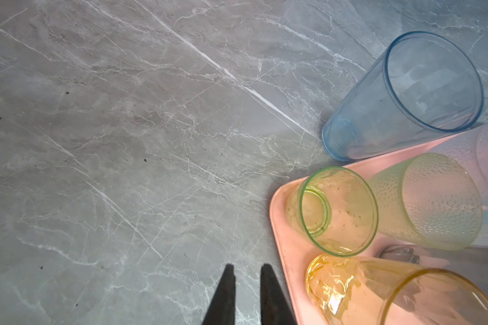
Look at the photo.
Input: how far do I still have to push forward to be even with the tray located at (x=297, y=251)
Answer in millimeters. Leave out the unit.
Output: 118
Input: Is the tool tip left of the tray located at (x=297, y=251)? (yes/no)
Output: Yes
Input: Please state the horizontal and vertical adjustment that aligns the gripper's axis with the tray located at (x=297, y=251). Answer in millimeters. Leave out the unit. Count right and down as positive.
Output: [55, 125]
